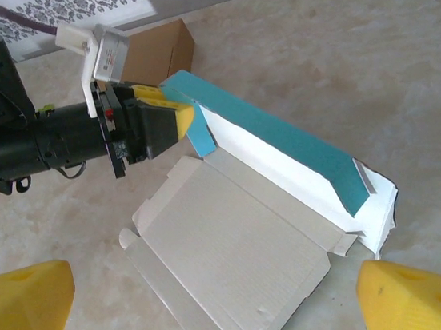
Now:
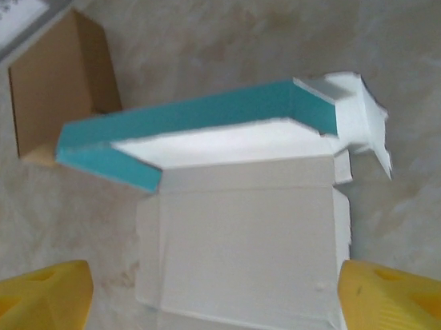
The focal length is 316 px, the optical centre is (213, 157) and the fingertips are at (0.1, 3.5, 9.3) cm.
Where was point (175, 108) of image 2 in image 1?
[257, 113]
